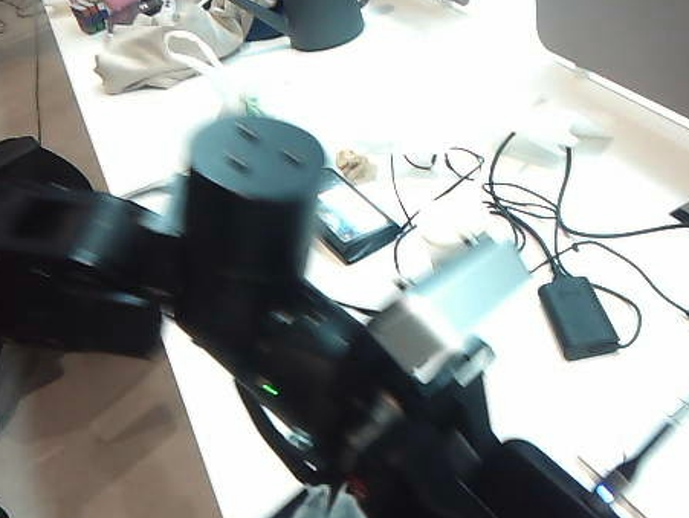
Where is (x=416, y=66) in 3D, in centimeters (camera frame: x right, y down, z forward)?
(12.2, -32.8, 116.7)

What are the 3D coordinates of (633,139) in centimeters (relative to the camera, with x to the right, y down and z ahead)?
(37.9, -15.6, 88.7)

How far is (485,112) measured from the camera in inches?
39.93

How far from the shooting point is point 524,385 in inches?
25.37

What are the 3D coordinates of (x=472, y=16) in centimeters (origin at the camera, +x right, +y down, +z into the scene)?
(24.0, -45.5, 127.5)

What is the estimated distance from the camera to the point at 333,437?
0.282m

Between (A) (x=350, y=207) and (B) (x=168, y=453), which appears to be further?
(B) (x=168, y=453)

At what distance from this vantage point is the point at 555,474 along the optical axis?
0.284 m

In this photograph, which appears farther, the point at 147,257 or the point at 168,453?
the point at 168,453

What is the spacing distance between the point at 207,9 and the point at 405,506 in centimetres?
133.4

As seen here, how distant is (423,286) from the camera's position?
0.758 ft

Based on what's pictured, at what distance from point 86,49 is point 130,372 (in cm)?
81.3

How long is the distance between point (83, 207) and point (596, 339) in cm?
48.0

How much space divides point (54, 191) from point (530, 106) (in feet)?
2.605

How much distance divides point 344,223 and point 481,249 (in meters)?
0.615

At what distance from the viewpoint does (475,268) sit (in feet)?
0.778

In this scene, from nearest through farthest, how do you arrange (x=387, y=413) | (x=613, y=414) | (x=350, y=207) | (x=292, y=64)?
(x=387, y=413) → (x=613, y=414) → (x=350, y=207) → (x=292, y=64)

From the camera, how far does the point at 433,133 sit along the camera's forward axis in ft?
3.272

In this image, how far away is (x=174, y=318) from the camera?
1.101 ft

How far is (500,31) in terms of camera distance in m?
1.202

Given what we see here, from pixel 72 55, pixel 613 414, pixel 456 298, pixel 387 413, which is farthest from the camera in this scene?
pixel 72 55

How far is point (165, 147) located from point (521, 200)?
602mm

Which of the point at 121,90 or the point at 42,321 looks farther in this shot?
the point at 121,90
